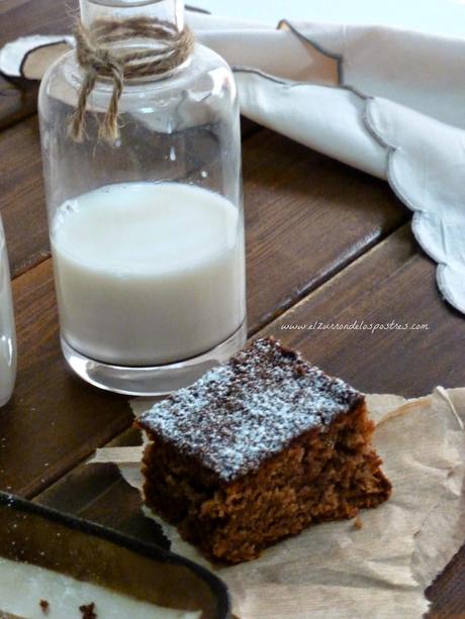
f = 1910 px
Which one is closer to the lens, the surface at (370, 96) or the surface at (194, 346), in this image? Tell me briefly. Closer: the surface at (194, 346)
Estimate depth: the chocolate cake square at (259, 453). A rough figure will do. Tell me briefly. Somewhere near 58 cm.
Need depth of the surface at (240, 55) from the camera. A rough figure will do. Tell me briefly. Around 83 cm.
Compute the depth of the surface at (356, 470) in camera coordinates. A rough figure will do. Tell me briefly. Close to 60 cm.
